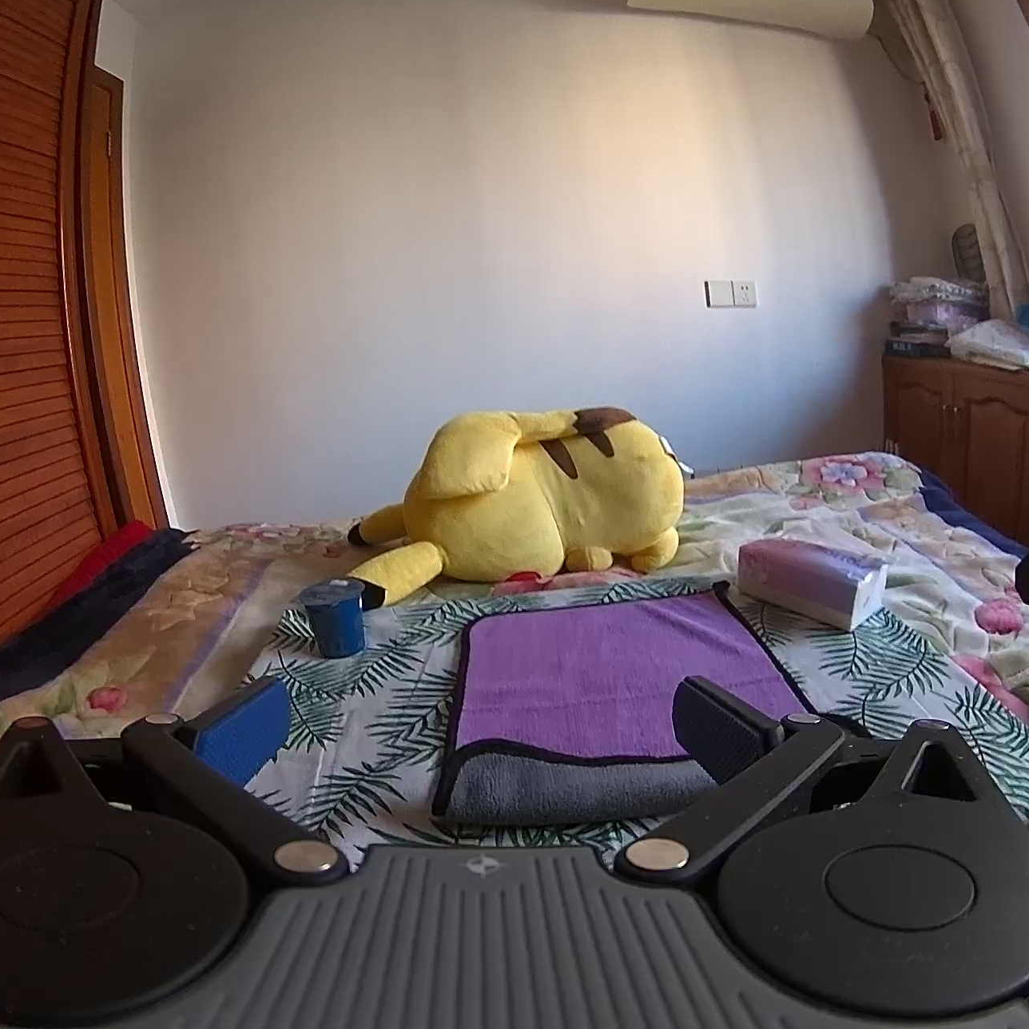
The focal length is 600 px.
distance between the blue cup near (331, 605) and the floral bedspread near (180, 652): 21.2 centimeters
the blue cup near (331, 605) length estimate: 7.8 centimeters
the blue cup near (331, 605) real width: 5.3 centimeters
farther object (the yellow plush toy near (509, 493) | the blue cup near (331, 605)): the yellow plush toy
